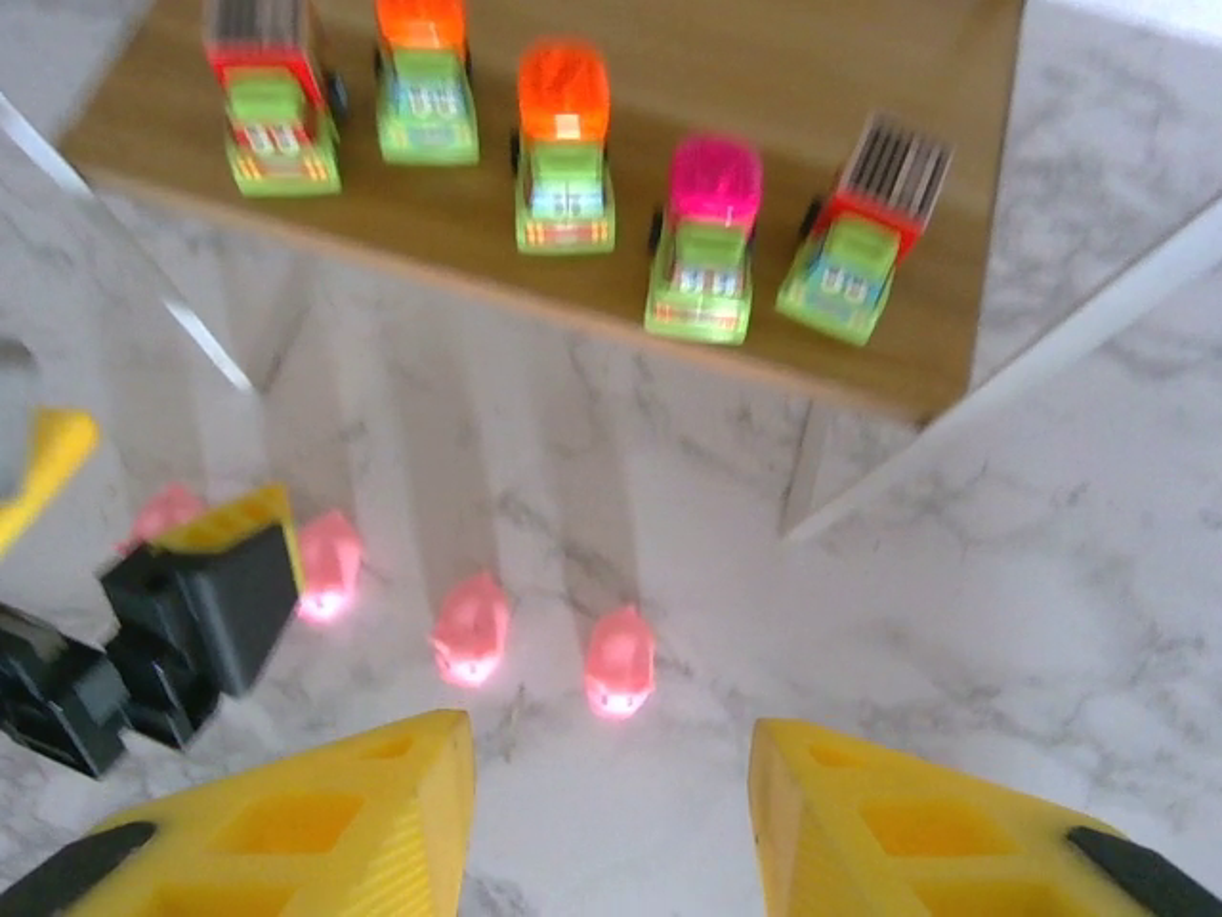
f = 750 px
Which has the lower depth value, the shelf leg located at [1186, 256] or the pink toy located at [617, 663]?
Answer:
the shelf leg
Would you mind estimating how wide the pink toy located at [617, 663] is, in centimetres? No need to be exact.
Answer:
Best guess: 3 cm.
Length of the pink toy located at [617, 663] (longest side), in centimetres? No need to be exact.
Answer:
Looks like 5 cm.
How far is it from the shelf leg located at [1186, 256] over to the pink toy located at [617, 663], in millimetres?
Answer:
I'd say 251 mm.
